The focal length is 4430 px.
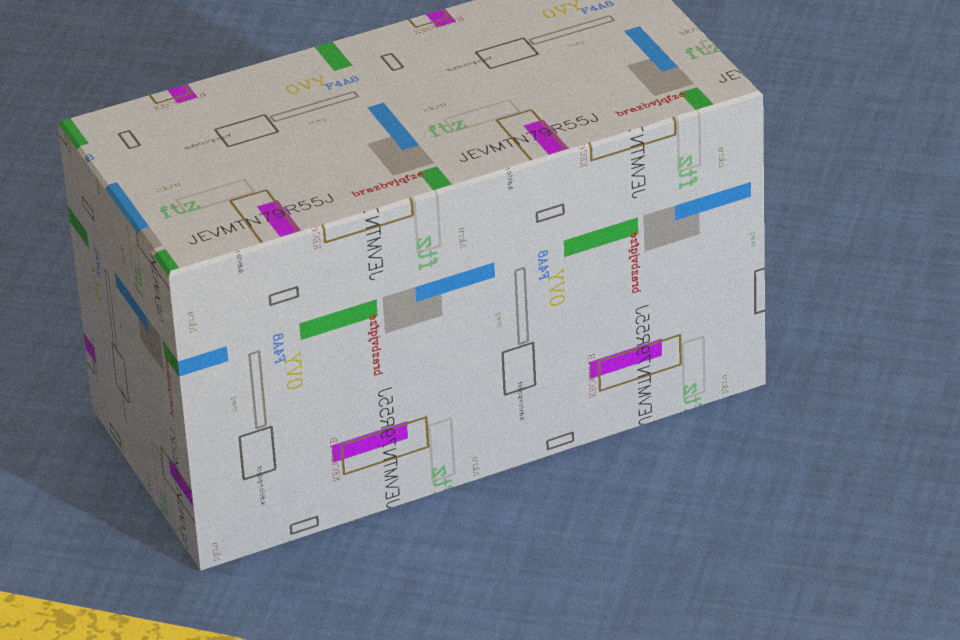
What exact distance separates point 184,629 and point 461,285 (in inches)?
4.17

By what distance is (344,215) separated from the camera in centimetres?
89.4

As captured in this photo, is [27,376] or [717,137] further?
[27,376]

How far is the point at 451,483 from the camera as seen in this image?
94.4 cm

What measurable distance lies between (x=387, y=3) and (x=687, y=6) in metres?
0.075

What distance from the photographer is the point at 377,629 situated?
2.986 feet

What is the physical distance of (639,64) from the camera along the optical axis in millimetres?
934

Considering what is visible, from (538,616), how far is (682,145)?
0.336 feet

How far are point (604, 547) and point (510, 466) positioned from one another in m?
0.033

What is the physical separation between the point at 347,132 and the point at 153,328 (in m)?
0.058

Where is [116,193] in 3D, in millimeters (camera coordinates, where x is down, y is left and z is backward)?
(-26, 74, -904)

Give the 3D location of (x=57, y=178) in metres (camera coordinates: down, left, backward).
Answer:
(-0.033, 0.100, -1.046)

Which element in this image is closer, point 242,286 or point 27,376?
point 242,286

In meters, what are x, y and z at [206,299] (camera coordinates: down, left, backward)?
(-0.004, 0.055, -0.888)

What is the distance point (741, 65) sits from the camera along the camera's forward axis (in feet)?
3.516

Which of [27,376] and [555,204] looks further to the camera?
[27,376]

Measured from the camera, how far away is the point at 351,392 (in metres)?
0.918

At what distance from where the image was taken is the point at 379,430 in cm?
92.7

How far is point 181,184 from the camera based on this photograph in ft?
2.971

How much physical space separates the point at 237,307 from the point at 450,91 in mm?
72

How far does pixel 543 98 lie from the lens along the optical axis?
0.925m
